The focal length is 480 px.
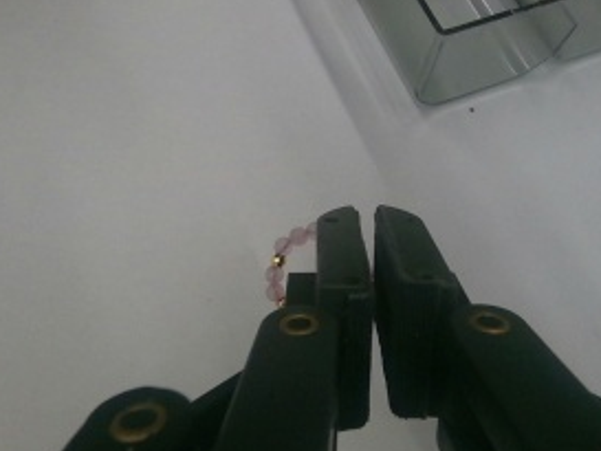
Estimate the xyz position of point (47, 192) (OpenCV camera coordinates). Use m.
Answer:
(-0.087, -0.011, 0.167)

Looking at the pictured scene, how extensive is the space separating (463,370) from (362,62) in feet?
0.499

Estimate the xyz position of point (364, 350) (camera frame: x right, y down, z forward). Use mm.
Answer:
(10, 19, 72)

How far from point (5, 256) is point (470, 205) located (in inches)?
6.24

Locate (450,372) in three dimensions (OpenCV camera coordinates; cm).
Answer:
(2.1, 2.1, 6.8)

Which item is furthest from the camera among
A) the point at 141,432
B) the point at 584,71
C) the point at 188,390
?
the point at 584,71

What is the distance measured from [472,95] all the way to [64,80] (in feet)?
0.516

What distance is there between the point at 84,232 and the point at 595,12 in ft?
0.621

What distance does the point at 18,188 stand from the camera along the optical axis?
167mm

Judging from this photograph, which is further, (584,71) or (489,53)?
(584,71)

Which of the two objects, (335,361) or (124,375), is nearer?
(335,361)

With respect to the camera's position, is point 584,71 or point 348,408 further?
point 584,71

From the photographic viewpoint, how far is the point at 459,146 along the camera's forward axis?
17.8 centimetres

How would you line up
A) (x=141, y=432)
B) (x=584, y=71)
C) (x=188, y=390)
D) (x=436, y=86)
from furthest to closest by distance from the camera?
1. (x=584, y=71)
2. (x=436, y=86)
3. (x=188, y=390)
4. (x=141, y=432)

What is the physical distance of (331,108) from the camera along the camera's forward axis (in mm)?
182

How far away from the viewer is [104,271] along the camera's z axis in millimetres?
158

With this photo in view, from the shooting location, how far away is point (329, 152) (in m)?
0.175

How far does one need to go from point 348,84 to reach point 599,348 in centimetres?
12.8

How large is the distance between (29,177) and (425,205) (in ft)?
0.457

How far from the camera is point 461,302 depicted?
0.074m

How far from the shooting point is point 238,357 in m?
0.150

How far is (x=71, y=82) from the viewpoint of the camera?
0.597 ft

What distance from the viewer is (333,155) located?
0.175m
